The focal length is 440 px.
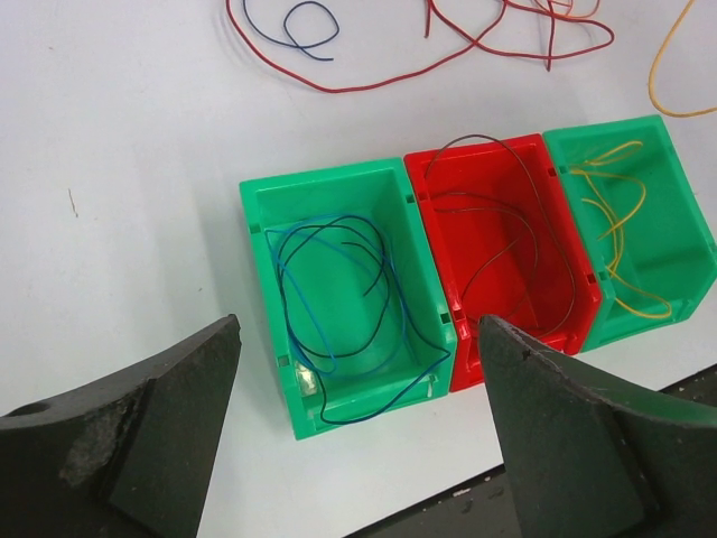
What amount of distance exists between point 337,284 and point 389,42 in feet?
0.84

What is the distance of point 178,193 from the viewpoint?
0.37 meters

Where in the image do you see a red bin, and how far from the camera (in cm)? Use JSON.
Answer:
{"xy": [422, 169], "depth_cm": 32.8}

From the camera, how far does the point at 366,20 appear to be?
43.9 cm

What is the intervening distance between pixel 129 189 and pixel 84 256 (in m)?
0.06

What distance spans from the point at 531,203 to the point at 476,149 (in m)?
0.07

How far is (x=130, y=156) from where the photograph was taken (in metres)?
0.37

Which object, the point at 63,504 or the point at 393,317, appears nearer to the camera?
the point at 63,504

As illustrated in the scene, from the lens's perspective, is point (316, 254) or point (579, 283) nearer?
point (579, 283)

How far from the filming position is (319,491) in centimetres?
33.8

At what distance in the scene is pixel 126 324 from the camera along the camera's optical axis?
13.31 inches

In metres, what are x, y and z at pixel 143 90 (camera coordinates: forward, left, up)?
(0.382, 0.192, 0.160)

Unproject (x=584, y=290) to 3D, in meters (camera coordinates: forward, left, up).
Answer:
(0.331, -0.169, -0.014)

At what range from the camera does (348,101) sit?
416mm

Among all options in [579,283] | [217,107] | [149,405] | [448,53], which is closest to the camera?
[149,405]

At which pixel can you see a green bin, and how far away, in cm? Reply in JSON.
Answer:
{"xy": [686, 185], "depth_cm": 36.7}

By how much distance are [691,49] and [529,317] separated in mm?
404

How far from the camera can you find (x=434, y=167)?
335 millimetres

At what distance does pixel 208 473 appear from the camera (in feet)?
0.39
